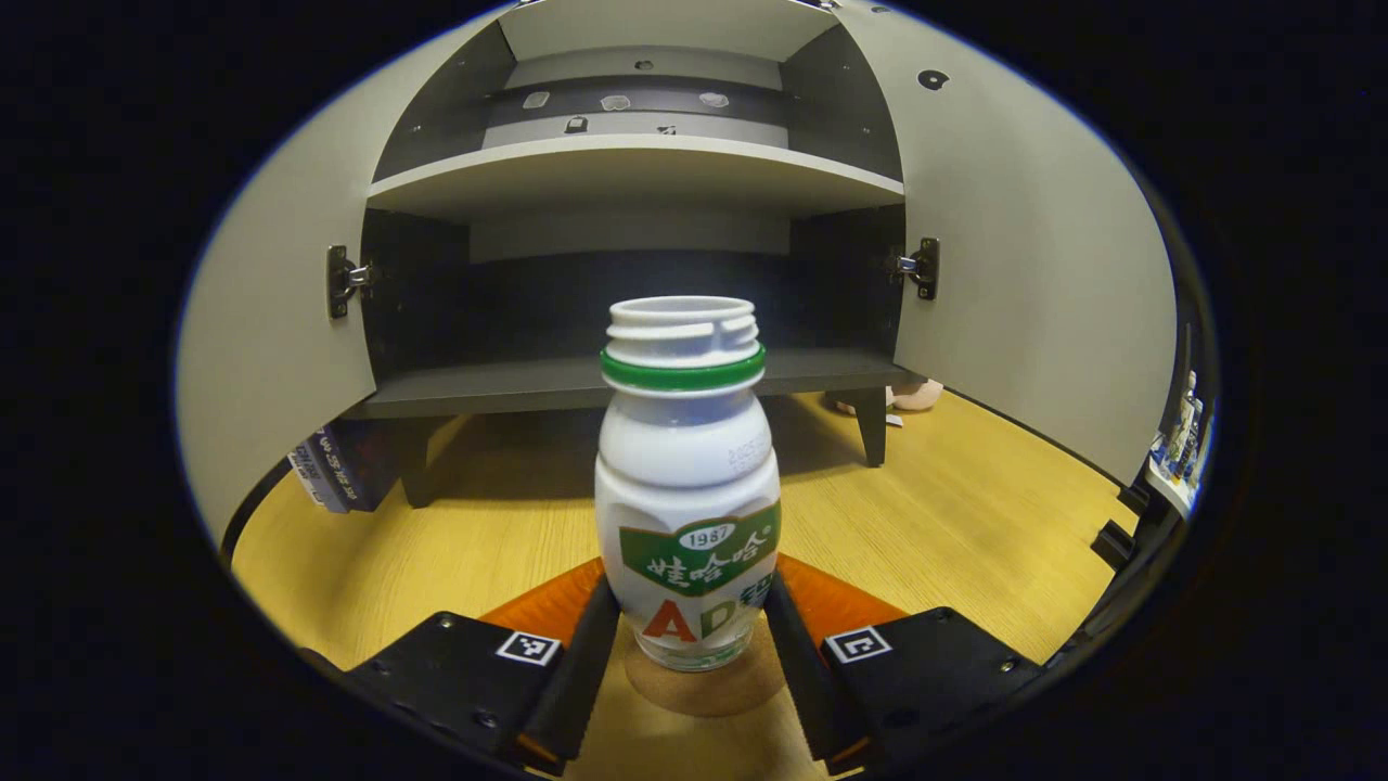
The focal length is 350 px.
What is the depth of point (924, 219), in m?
0.20
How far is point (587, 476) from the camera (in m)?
0.30
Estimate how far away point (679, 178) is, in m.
0.25
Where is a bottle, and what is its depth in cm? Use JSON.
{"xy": [686, 475], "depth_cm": 7.1}
